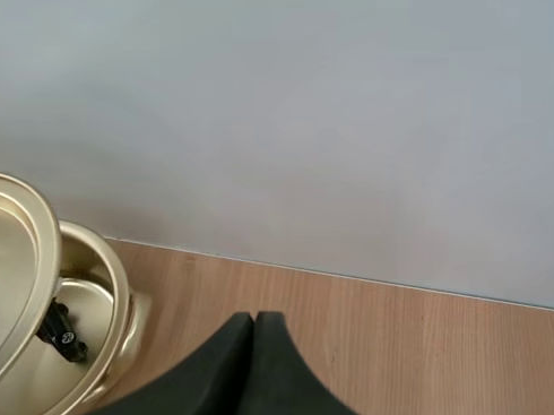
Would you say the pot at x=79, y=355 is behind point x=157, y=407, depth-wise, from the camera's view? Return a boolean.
true
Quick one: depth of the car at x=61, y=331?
33.2 centimetres
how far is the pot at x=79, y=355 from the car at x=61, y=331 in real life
2.4 centimetres
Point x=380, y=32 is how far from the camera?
18.4 centimetres
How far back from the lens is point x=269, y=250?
38.3 centimetres
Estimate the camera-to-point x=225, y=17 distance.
19.5 centimetres
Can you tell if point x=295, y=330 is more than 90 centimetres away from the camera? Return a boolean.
false
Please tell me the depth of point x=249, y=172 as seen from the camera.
29.2 centimetres
